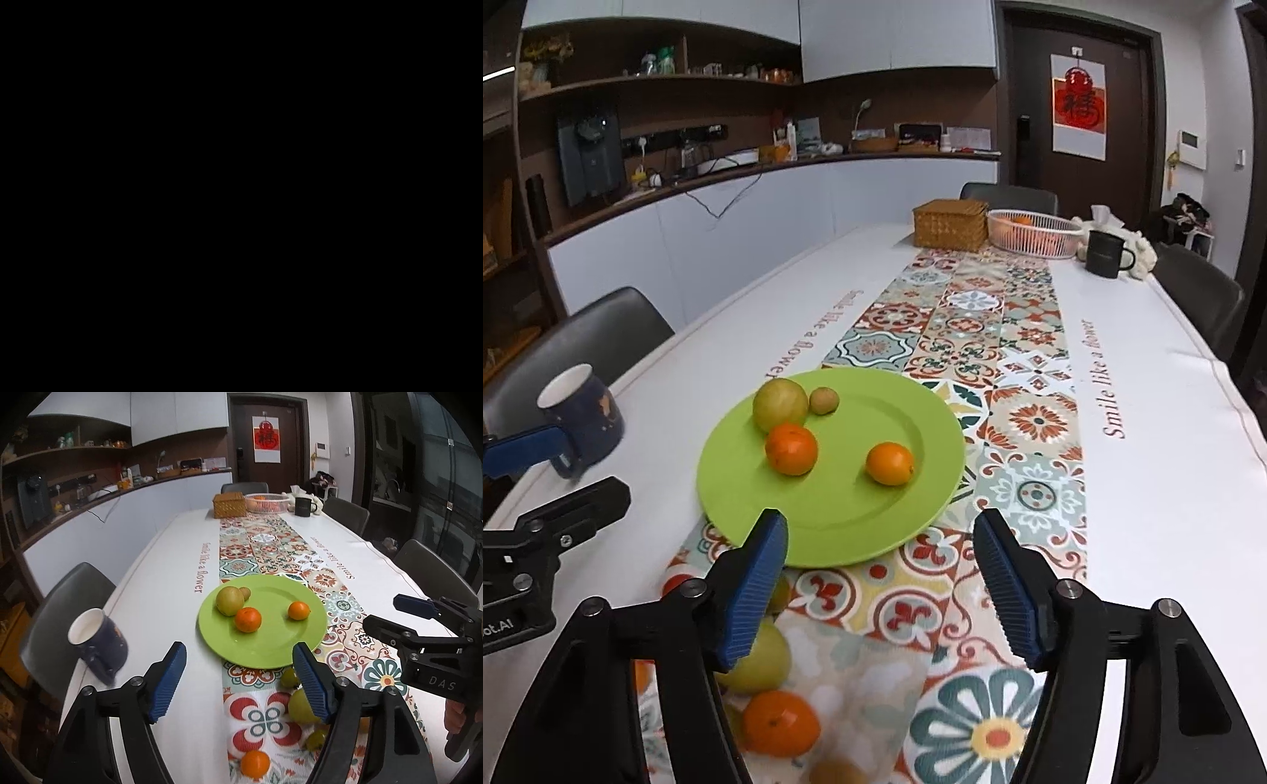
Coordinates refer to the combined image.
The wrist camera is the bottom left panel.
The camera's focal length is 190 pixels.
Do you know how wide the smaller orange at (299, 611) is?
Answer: 3.8 centimeters.
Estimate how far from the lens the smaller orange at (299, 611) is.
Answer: 28.7 centimeters.
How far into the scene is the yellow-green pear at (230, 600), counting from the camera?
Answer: 29.9 centimeters.
